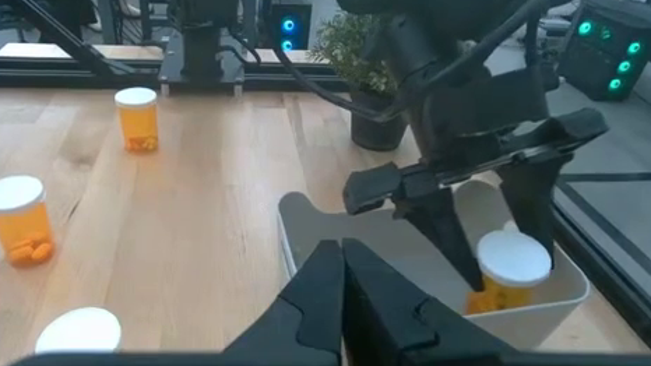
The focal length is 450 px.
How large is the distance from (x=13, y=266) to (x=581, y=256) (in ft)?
1.666

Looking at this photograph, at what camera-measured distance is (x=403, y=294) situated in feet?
0.256

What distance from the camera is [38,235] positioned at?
13.92 inches

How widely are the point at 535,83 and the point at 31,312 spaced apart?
1.254ft

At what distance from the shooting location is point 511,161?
0.336 meters

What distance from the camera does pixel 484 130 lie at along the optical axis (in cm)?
28.6

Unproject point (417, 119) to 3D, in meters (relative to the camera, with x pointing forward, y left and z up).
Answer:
(0.333, -0.065, 0.045)

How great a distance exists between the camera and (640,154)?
3.002m

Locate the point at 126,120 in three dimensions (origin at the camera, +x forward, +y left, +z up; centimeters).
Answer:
(49.4, 22.5, 7.0)

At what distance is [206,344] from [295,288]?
10.78 inches

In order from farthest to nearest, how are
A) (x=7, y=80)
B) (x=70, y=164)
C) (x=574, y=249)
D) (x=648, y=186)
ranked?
(x=648, y=186) > (x=7, y=80) > (x=70, y=164) > (x=574, y=249)

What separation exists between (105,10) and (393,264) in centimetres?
176.5

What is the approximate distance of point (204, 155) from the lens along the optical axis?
52.8 centimetres

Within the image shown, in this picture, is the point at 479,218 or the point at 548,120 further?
the point at 479,218

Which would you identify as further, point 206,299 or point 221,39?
point 221,39

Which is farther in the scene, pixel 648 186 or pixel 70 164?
pixel 648 186

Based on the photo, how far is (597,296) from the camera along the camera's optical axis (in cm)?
41.1

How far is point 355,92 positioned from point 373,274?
0.484 m

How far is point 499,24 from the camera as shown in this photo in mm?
295

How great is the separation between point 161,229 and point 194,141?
16.8 centimetres

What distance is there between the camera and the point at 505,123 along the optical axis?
0.279 m

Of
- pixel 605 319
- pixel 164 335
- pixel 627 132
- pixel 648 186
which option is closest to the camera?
pixel 164 335

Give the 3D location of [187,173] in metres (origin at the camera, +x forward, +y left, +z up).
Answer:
(0.494, 0.154, 0.010)
